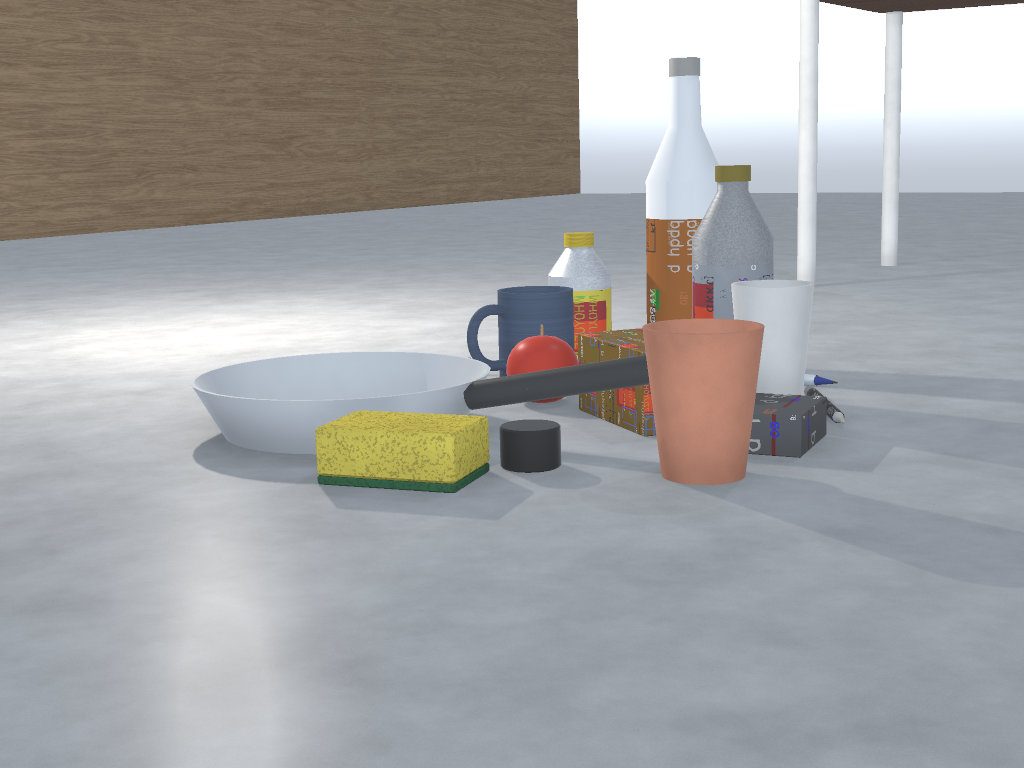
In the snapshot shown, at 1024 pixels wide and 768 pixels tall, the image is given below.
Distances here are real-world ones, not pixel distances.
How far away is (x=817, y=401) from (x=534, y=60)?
5.11m

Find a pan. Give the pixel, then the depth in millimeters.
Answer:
(377, 380), 1211 millimeters

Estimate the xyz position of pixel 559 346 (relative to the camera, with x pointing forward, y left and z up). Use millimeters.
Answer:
(1180, -41, 32)

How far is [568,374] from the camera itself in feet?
3.32

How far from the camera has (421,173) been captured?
5324 mm

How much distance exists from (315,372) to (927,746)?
78.9 centimetres

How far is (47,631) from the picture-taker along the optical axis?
0.65 m

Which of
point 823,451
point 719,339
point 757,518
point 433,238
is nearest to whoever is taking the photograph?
point 757,518

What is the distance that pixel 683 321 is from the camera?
94.5cm

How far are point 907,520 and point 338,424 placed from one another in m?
0.38

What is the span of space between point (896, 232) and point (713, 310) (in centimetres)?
134.8

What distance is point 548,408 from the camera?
46.28 inches

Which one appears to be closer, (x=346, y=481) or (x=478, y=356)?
(x=346, y=481)

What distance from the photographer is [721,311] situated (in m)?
1.14

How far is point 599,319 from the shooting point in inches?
53.42

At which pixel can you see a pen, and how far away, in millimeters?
[831,409], 1093 millimeters

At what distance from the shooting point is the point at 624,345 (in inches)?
42.36

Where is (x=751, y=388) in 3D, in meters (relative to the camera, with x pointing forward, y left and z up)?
(0.896, -0.157, -0.003)

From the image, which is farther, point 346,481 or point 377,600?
point 346,481
